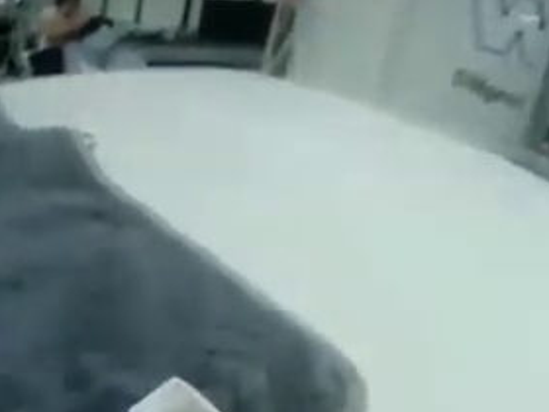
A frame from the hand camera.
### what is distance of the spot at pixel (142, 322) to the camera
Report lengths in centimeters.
Roughly 16.1 cm

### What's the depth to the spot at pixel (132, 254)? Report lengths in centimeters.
Roughly 20.1 cm

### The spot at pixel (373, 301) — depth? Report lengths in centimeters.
Roughly 20.9 cm

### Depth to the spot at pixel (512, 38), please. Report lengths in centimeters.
Roughly 212.4 cm

